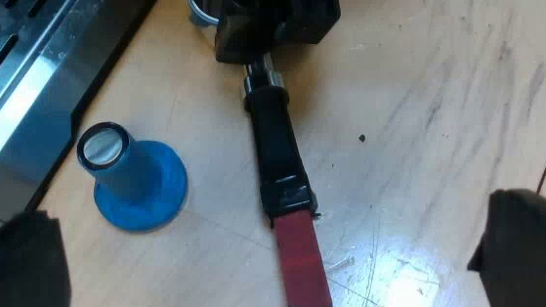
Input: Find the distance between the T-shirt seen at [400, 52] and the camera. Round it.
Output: I don't see the T-shirt anywhere in the frame.
